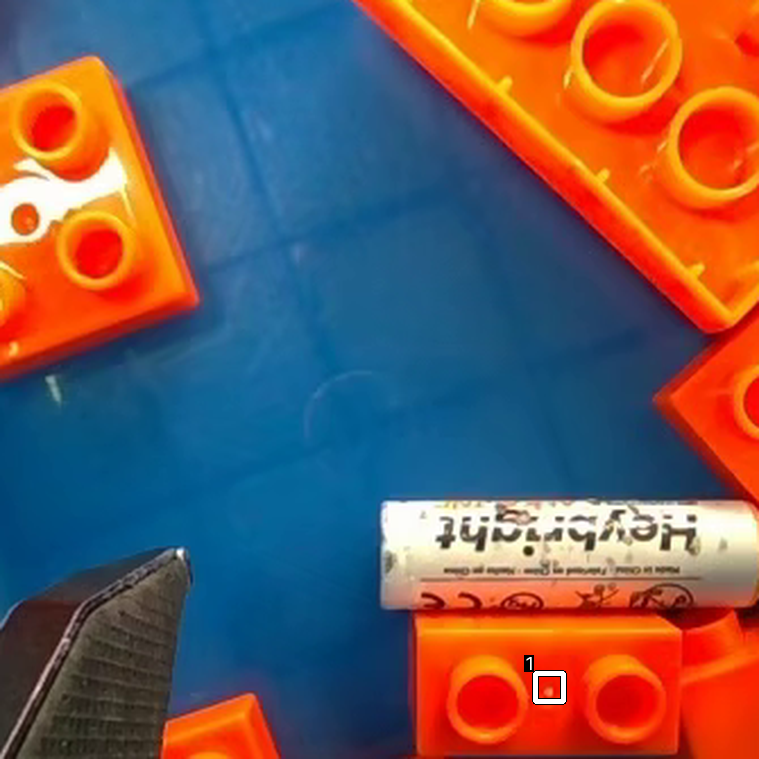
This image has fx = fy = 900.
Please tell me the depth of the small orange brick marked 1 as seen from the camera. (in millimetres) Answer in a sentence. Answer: From the viewpoint of this photo, the small orange brick marked 1 is 113 millimeters away.
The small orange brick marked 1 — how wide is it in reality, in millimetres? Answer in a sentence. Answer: To fit around the small orange brick marked 1, the fingers should spread 18 millimeters.
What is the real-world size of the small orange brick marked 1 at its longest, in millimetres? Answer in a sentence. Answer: Judging from the image, the small orange brick marked 1 is about 34 millimeters long.
